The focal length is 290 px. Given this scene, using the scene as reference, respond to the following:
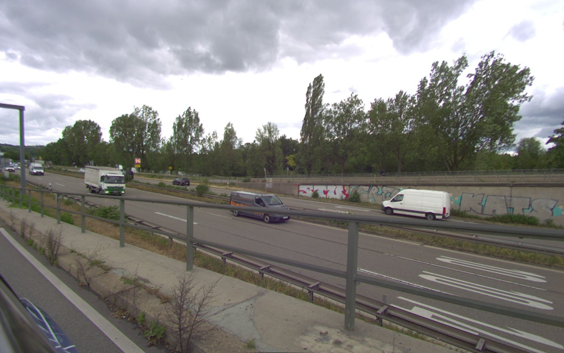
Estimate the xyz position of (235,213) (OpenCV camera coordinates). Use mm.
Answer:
(-3361, 2961, 23476)

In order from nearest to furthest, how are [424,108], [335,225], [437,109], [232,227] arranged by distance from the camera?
[232,227] → [335,225] → [424,108] → [437,109]

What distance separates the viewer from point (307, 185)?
136ft

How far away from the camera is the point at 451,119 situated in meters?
39.8

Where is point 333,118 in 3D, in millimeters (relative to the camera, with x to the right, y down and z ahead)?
(8674, -8675, 45744)

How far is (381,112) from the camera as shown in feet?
146

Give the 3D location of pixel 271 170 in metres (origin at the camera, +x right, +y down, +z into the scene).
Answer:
(-1.38, -1.13, 64.78)

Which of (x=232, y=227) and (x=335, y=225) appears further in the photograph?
(x=335, y=225)

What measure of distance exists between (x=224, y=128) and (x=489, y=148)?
193 feet

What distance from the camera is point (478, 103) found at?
150 ft

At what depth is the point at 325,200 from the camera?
1491 inches

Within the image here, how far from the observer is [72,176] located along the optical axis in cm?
6873

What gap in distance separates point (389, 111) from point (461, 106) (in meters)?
8.73

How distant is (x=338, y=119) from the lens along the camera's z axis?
4408cm

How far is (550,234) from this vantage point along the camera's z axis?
21.6m

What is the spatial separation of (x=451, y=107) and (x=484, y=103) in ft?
15.0

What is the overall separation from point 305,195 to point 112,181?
80.9 feet

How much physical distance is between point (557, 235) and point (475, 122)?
26855 millimetres

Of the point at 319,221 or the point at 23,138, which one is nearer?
the point at 319,221

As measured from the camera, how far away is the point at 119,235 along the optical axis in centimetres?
1570

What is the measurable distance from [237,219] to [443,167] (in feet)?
117

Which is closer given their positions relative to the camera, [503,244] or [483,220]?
[503,244]

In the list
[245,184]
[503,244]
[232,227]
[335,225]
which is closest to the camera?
[503,244]
